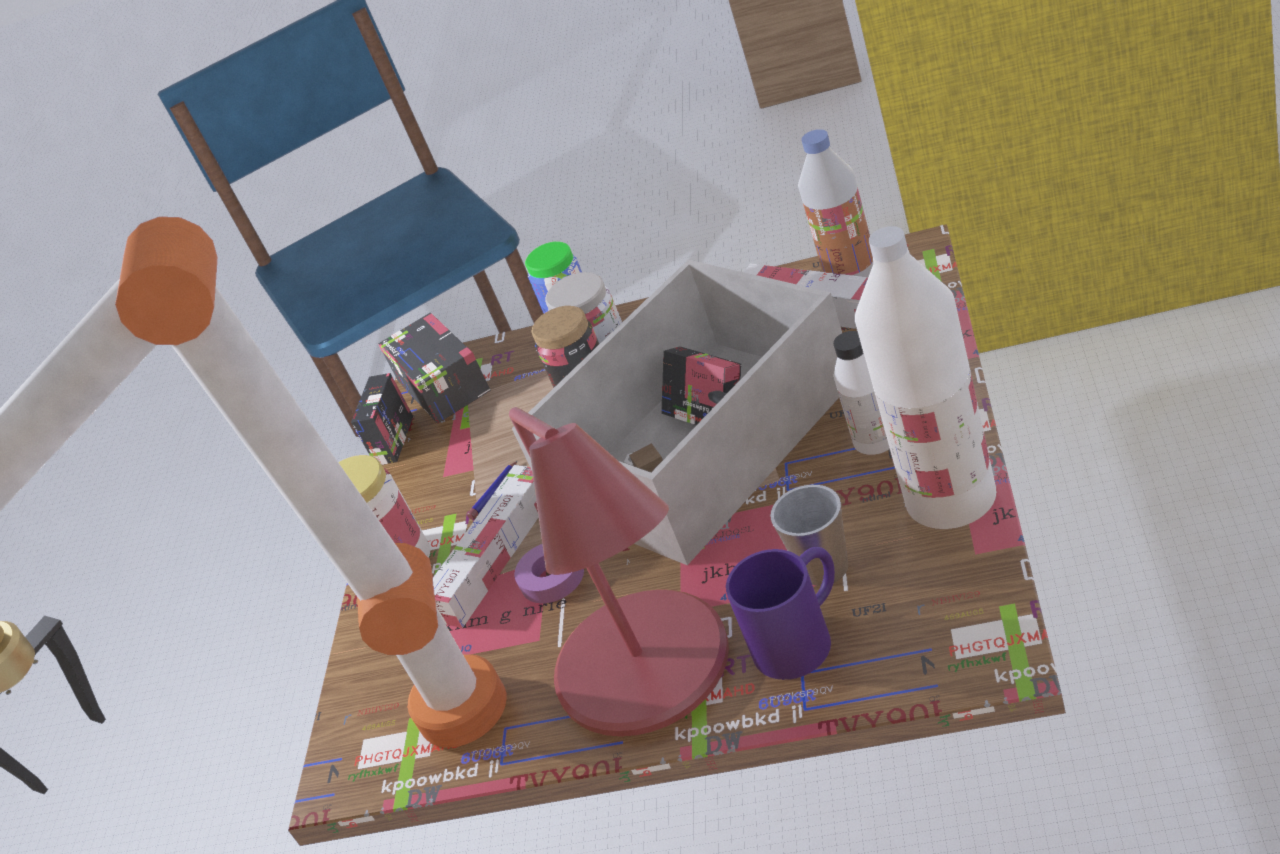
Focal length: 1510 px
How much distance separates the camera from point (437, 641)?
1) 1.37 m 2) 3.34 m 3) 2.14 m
1
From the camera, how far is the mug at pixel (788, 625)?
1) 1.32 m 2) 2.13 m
1
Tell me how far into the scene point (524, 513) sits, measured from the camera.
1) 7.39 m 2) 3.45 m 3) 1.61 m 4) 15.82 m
3
